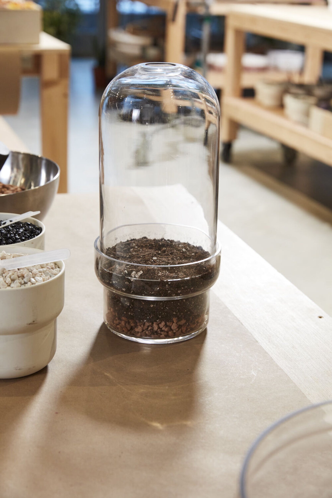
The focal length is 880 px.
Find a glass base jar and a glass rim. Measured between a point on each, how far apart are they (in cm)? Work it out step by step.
Glass base jar: pixel (156, 284), depth ≈ 81.4 cm
Glass rim: pixel (141, 264), depth ≈ 82.8 cm
Gap across the image ≈ 2.3 cm
Depth gap = 82.8 − 81.4 = 1.4 cm
Total distance = √(gap across the image² + depth gap²) = √(2.3² + 1.4²) = 2.7 cm
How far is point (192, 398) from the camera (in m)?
0.785
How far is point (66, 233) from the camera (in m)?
1.003
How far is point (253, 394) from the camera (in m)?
0.790
